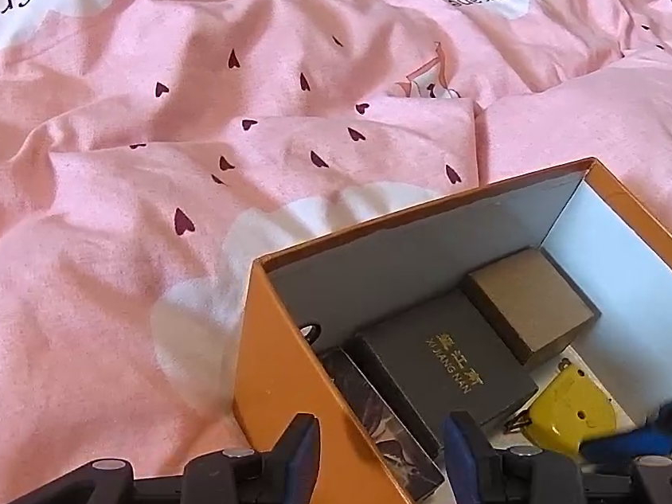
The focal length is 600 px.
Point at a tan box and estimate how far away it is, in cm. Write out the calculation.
Location: (531, 303)
Edge pixels: (496, 260), (565, 344)
Apparent span = sqrt((565 - 496)**2 + (344 - 260)**2) = 109 px
Actual span ~ 6.3 cm
Distance = focal length * actual span / apparent span = 600 * 6.3 / 109 = 34.7 cm
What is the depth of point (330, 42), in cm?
44.7
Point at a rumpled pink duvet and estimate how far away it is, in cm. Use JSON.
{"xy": [148, 72], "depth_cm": 37.3}
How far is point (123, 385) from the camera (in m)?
0.24
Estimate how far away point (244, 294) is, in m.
0.29
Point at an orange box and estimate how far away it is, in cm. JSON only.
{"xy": [300, 390], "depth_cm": 20.2}
